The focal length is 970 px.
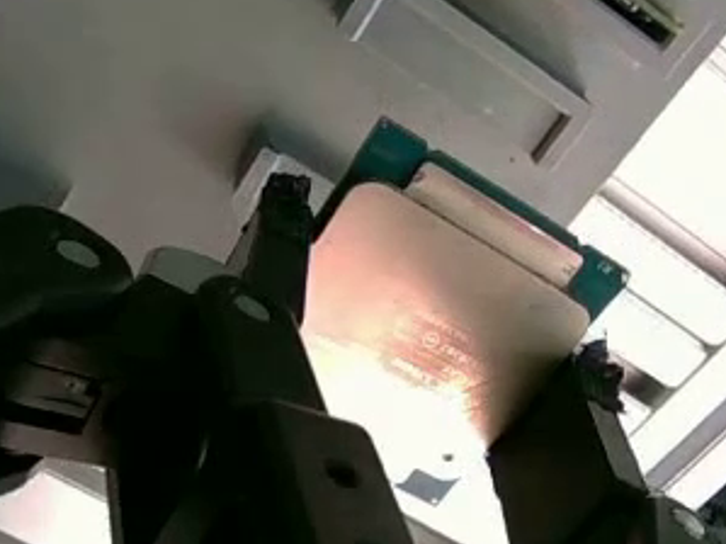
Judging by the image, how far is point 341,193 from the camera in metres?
0.14

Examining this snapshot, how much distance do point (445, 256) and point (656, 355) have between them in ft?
0.48

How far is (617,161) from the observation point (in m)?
0.24

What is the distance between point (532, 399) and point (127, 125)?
12.9 centimetres

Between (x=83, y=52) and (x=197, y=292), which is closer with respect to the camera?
(x=197, y=292)

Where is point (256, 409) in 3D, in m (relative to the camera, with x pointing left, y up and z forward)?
(0.010, -0.013, 0.089)

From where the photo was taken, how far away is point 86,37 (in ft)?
0.74

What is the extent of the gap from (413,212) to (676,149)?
0.12 m

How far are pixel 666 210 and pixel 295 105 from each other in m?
0.10

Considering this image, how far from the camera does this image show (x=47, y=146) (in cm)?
23.5

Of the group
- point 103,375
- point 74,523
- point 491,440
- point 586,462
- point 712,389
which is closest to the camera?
point 103,375

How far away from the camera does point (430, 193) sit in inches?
5.55

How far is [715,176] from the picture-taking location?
0.806 ft

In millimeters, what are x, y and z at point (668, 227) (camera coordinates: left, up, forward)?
(-79, 11, 253)

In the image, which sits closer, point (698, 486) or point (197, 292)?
point (197, 292)

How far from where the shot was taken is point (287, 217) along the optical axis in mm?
139

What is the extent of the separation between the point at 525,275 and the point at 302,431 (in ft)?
0.21

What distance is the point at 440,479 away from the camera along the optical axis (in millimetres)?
160

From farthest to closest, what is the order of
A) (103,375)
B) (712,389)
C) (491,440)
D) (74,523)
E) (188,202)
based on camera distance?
(74,523)
(712,389)
(188,202)
(491,440)
(103,375)

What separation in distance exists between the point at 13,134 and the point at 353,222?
0.421ft

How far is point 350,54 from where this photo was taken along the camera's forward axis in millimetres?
224

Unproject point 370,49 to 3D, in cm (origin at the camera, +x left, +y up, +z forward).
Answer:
(-0.2, 4.8, 21.7)

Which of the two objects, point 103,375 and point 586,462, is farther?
point 586,462
